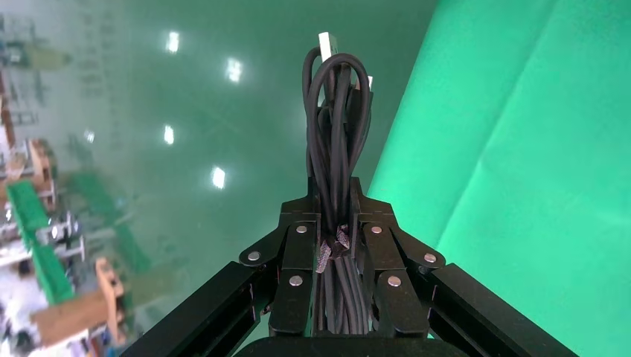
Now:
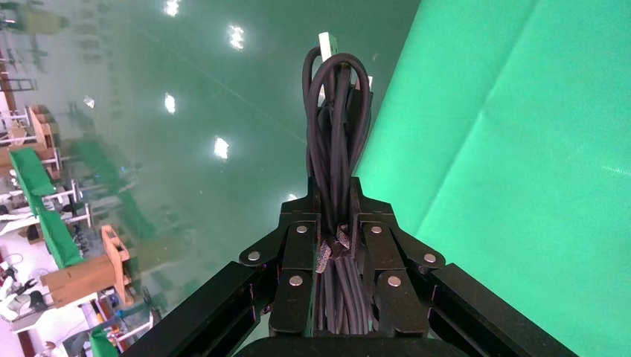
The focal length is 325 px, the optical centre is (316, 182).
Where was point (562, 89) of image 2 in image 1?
[557, 142]
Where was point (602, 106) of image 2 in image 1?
[596, 159]
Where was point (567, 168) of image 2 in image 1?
[566, 217]
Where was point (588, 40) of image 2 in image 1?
[578, 98]
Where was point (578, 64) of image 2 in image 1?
[571, 119]
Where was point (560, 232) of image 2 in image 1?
[564, 279]
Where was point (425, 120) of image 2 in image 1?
[425, 166]
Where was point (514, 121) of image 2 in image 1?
[513, 170]
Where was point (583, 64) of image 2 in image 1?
[575, 119]
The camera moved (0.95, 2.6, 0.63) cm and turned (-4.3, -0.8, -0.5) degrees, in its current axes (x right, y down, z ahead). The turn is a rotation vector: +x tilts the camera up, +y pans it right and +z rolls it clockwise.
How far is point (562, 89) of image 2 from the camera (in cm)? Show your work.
Match in image 1: (557, 142)
Lens distortion: small
Without the rotation = (557, 142) rotated by (4.3, 0.8, 0.5) degrees = (568, 119)
Disparity in y = 119 − 89 = 30 px
Pixels from centre = 119 − 182 = -63 px
Depth = (focal length × move down − pixels from centre × move ahead) ÷ disparity = (325 × 2.6 − (-63) × 0.63) ÷ 30 = (845 − (-39.69)) ÷ 30 = 884.69 ÷ 30 = 29.5 cm
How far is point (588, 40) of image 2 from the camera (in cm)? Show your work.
Match in image 1: (578, 98)
Lens distortion: small
Without the rotation = (578, 98) rotated by (4.3, 0.8, 0.5) degrees = (592, 73)
Disparity in y = 73 − 40 = 33 px
Pixels from centre = 73 − 182 = -109 px
Depth = (focal length × move down − pixels from centre × move ahead) ÷ disparity = (325 × 2.6 − (-109) × 0.63) ÷ 33 = (845 − (-68.67)) ÷ 33 = 913.67 ÷ 33 = 27.7 cm
